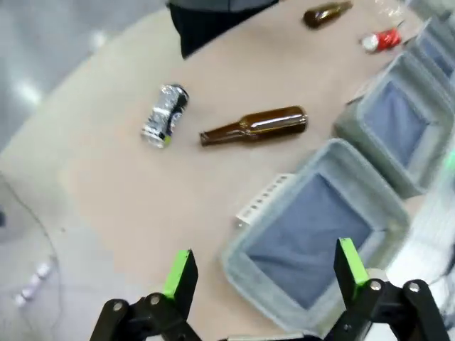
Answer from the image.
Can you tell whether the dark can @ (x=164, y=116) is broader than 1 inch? yep
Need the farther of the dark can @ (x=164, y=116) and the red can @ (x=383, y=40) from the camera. That would be the red can.
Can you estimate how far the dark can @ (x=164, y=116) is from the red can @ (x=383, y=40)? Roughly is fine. roughly 58 centimetres
